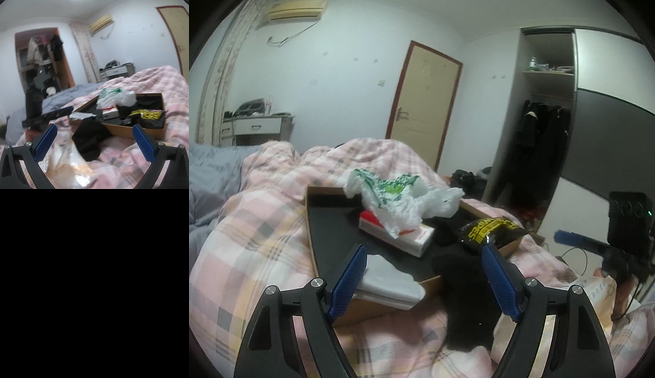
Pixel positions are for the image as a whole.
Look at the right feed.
**Question:** So how far is the door at x=422, y=107 from the open wardrobe at x=544, y=131, in cm? Reply in plain English.
**Answer:** Looks like 167 cm.

**Question:** Need depth of the black cloth at x=466, y=296 from the camera. Measure in cm. Reply in plain English.
**Answer:** I'd estimate 14 cm.

**Question:** From the camera, how far is the open wardrobe at x=544, y=131, in cm? Reply in plain English.
**Answer:** Its depth is about 102 cm.

**Question:** What's the distance from my viewpoint to the door at x=422, y=107, in cm? Reply in plain English.
**Answer:** Looks like 222 cm.

**Question:** How far are the black cloth at x=466, y=296 and the folded white plastic sheet at x=387, y=279 from each other, in cm? Reply in plain English.
**Answer:** About 7 cm apart.

**Question:** If you measured straight from pixel x=327, y=133 to pixel x=432, y=66 with a ruler, what would you get, in cm? Reply in plain English.
**Answer:** That's roughly 165 cm.

